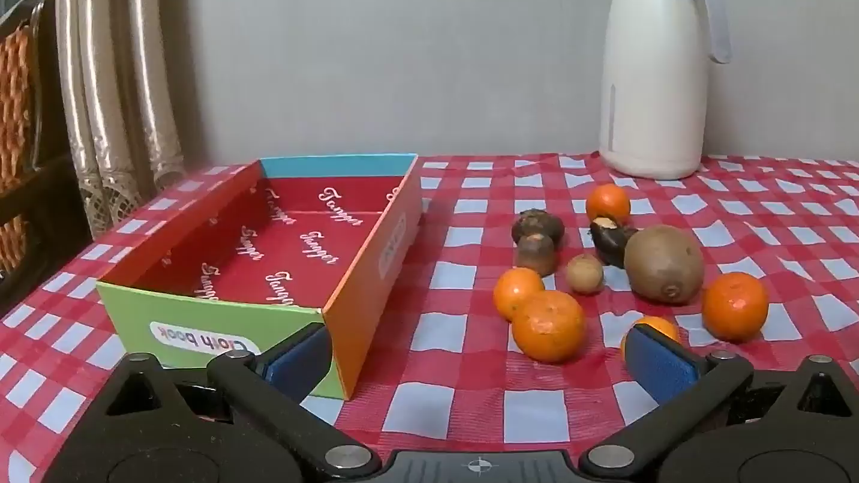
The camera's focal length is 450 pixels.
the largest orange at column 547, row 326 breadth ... 38 millimeters.
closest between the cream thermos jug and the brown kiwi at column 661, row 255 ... The brown kiwi.
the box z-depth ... 368 millimeters.
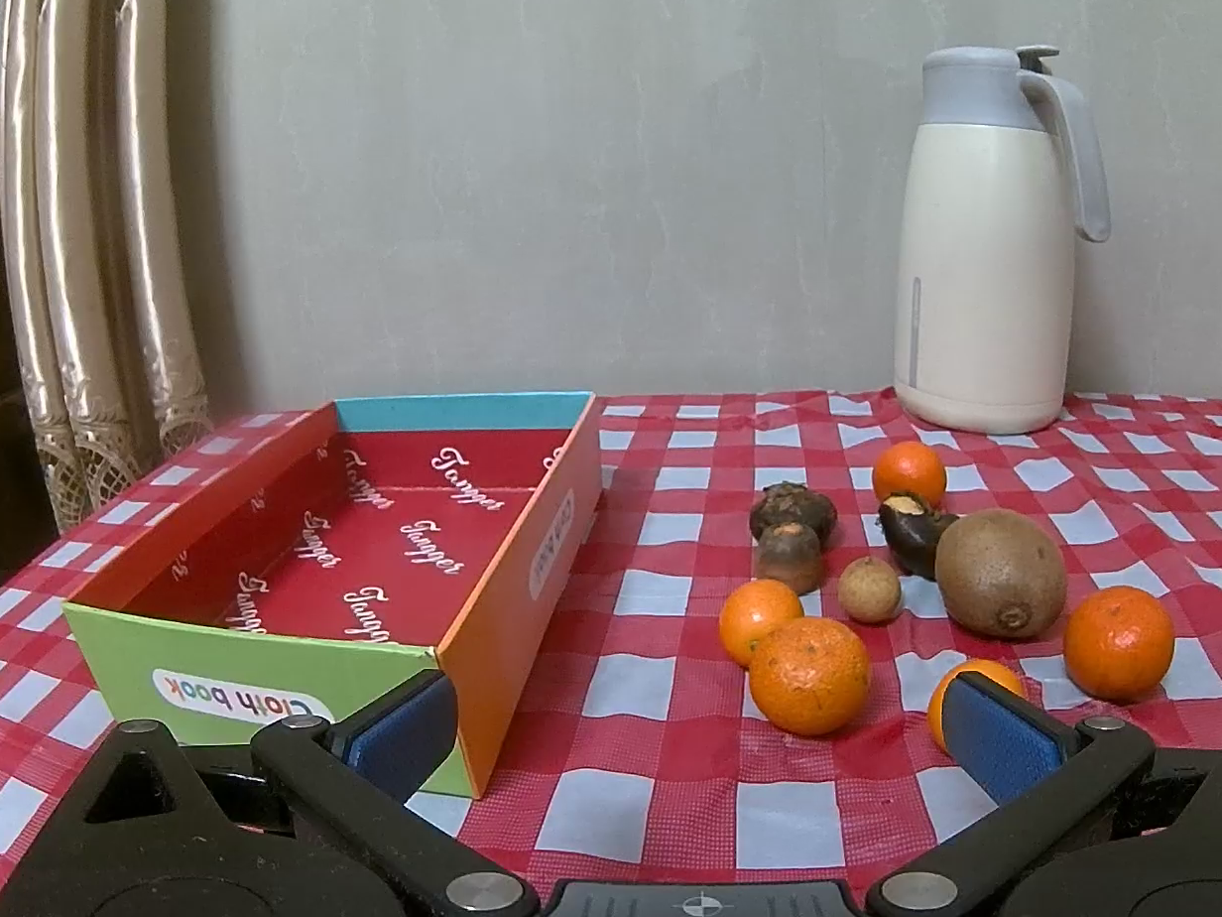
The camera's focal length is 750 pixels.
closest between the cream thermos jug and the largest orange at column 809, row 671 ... The largest orange.
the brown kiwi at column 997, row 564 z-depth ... 264 millimeters.
